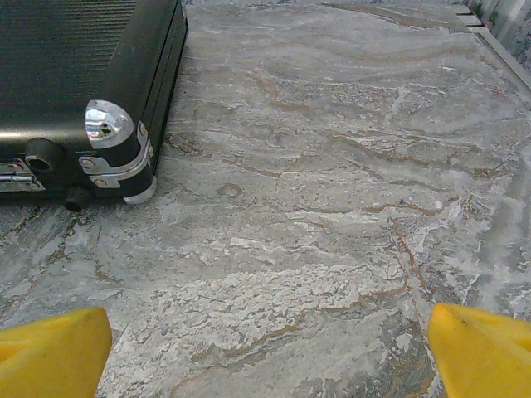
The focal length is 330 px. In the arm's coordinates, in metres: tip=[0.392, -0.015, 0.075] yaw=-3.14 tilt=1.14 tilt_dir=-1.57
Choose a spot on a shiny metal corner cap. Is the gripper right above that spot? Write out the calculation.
Shiny metal corner cap: at (109, 126)
Where the gripper would land: (270, 368)
Gap right in the picture ≈ -0.069 m
Gap up in the picture ≈ 0.083 m
Picture right, in the arm's axes = (cos(yaw), sin(yaw)) = (cos(-3.14), sin(-3.14)) = (-1.000, -0.002)
Picture up, in the arm's axes = (-sin(yaw), cos(yaw)) = (0.002, -1.000)
Move = gap right × picture right + gap up × picture up = -0.069 × (-1.000, -0.002) + 0.083 × (0.002, -1.000) = (0.069, -0.083) m
Goal = tip + move = (0.392, -0.015) + (0.069, -0.083) = (0.461, -0.098) m
Distance to move = √(0.069² + (-0.083)²) = 0.108 m
Lined up (within 0.02 m)? 0.108 ≥ 0.02, so no
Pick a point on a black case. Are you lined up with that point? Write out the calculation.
Black case: at (89, 66)
Where the gripper would land: (270, 368)
Gap right in the picture ≈ -0.087 m
Gap up in the picture ≈ 0.120 m
Picture right, in the arm's axes = (cos(yaw), sin(yaw)) = (cos(-3.14), sin(-3.14)) = (-1.000, -0.002)
Picture up, in the arm's axes = (-sin(yaw), cos(yaw)) = (0.002, -1.000)
Move = gap right × picture right + gap up × picture up = -0.087 × (-1.000, -0.002) + 0.120 × (0.002, -1.000) = (0.087, -0.120) m
Goal = tip + move = (0.392, -0.015) + (0.087, -0.120) = (0.479, -0.135) m
Distance to move = √(0.087² + (-0.120)²) = 0.148 m
Lined up (within 0.02 m)? 0.148 ≥ 0.02, so no
